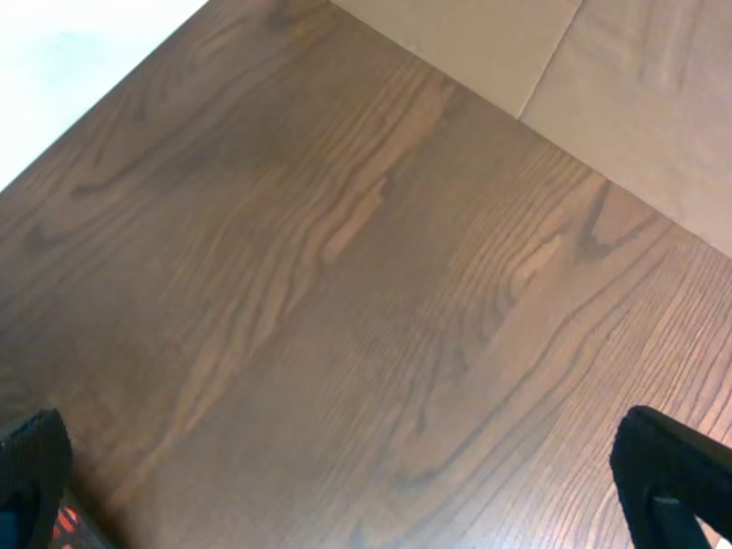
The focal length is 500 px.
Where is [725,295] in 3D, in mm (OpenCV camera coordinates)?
(382, 22, 540)

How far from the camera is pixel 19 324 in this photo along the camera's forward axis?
510 millimetres

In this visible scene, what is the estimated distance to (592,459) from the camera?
0.489 meters

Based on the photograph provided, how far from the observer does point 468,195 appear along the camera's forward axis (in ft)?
1.849

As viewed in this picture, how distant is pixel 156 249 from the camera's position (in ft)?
1.760

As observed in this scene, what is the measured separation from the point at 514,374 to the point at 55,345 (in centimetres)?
47.9

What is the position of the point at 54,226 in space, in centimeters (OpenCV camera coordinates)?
(-35.3, -5.4, 54.2)

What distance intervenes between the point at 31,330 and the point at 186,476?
0.231 meters

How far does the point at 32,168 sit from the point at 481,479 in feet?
1.977

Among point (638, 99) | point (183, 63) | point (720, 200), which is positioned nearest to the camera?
point (638, 99)

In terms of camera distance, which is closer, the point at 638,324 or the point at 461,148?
the point at 638,324

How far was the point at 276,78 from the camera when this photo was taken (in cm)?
60.1

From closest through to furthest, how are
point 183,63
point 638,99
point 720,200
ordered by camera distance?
point 638,99
point 720,200
point 183,63

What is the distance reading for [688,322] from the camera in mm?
530

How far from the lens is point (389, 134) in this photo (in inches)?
22.94

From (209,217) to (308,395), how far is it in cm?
22.7

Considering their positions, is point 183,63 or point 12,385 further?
point 183,63

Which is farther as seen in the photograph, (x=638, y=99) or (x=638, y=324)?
(x=638, y=324)

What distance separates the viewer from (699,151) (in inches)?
18.57

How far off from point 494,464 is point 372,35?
20.40 inches

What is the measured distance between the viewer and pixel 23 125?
0.525 meters

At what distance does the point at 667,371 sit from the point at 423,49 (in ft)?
1.475

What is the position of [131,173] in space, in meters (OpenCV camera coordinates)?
(-0.273, -0.118, 0.562)
